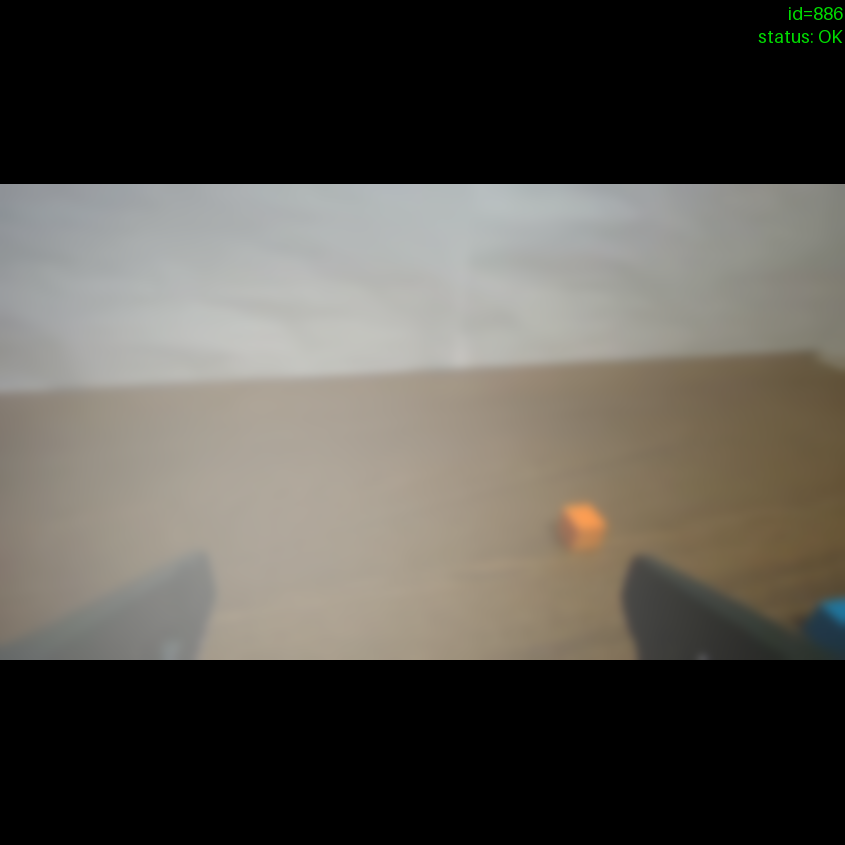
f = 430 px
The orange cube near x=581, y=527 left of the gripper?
no
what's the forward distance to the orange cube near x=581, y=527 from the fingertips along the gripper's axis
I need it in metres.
0.204m
